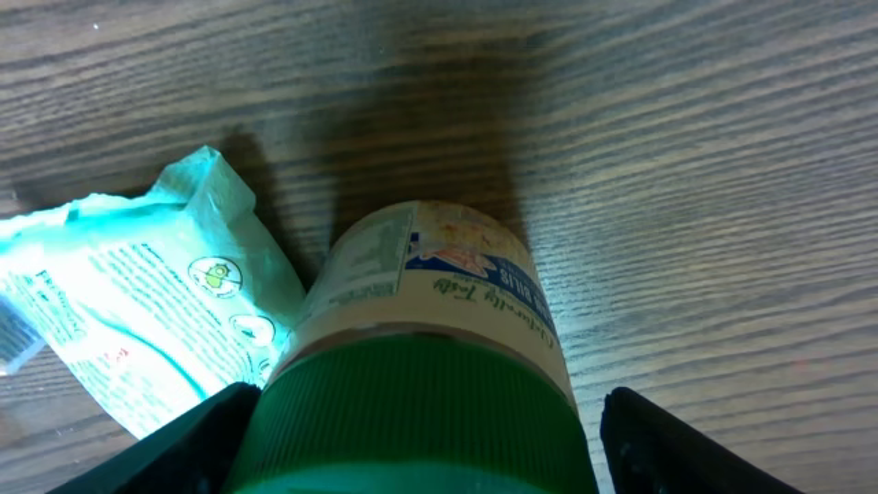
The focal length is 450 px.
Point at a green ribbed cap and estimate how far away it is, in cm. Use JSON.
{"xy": [406, 412], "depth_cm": 6.5}
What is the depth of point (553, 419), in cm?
7.4
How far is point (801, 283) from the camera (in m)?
0.138
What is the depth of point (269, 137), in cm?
12.2
